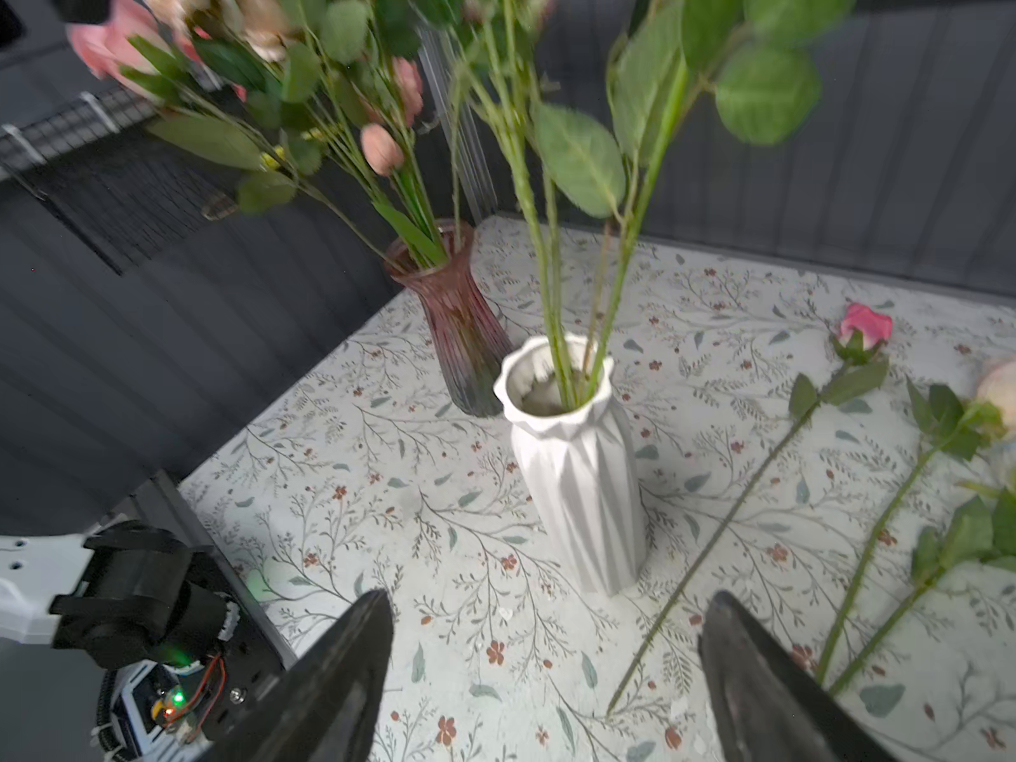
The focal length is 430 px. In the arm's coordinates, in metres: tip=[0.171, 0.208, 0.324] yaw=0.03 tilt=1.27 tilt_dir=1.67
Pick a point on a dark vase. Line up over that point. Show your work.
Dark vase: pixel (462, 331)
Going straight down, the gripper lands: below the picture
Error right in the picture ≈ -0.129 m
Error up in the picture ≈ 0.337 m
Picture right, in the arm's axes = (cos(yaw), sin(yaw)) = (cos(0.03), sin(0.03)) = (1.000, 0.030)
Picture up, in the arm's axes = (-sin(yaw), cos(yaw)) = (-0.030, 1.000)
Move = error right * picture right + error up * picture up = -0.129 * (1.000, 0.030) + 0.337 * (-0.030, 1.000) = (-0.139, 0.333) m
Target = tip + move = (0.171, 0.208) + (-0.139, 0.333) = (0.032, 0.541) m
Distance to move = sqrt((-0.139)^2 + 0.333^2) = 0.361 m
Already lined up (within 0.02 m)? 0.361 >= 0.02, so no
